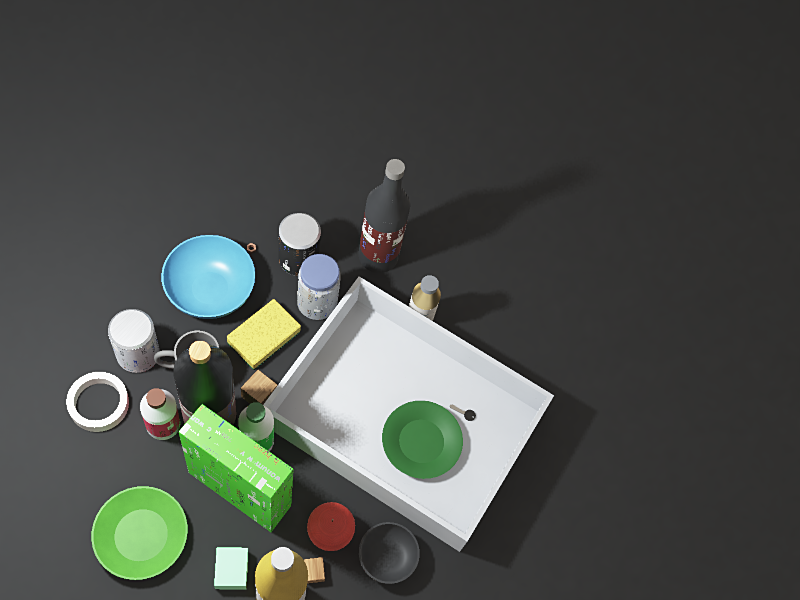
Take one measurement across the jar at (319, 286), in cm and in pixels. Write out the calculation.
Actual size ≈ 7.0 cm
Opposite edges: (298, 285), (338, 288)
Size in the image = √((338 - 298)² + (288 - 285)²) = 40 px
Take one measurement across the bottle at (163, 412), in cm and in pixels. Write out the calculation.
Actual size ≈ 5.5 cm
Opposite edges: (143, 418), (177, 409)
Size in the image = √((177 - 143)² + (418 - 409)²) = 35 px
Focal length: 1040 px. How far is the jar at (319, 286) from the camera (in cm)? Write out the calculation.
Distance = focal length × actual size / size in the image = 1040 × 7.0 / 40 = 182.0 cm
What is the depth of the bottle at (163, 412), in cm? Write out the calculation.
Distance = focal length × actual size / size in the image = 1040 × 5.5 / 35 = 163.4 cm
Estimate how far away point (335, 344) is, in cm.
186.5
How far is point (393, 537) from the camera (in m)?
1.720
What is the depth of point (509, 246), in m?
1.997
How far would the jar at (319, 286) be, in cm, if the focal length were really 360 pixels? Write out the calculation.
Distance = focal length × actual size / size in the image = 360 × 7.0 / 40 = 63.0 cm
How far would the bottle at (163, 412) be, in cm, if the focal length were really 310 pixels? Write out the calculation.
Distance = focal length × actual size / size in the image = 310 × 5.5 / 35 = 48.7 cm
